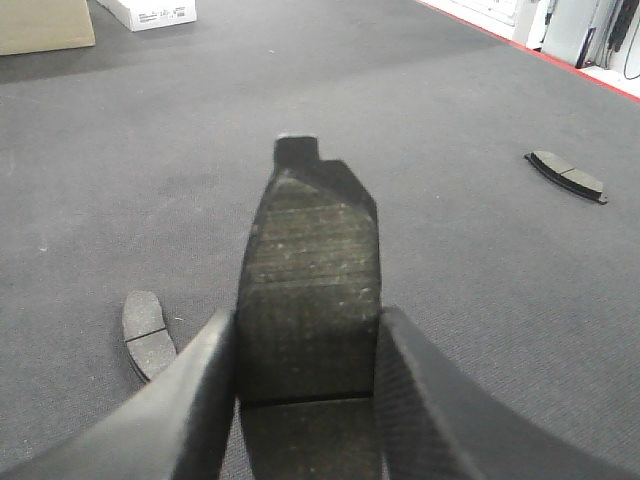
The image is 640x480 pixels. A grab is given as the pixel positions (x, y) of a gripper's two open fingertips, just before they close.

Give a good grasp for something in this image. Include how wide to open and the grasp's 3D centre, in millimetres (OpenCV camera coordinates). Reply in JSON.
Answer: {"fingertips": [[111, 347], [178, 324]], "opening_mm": 55, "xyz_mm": [-135, 97, 414]}

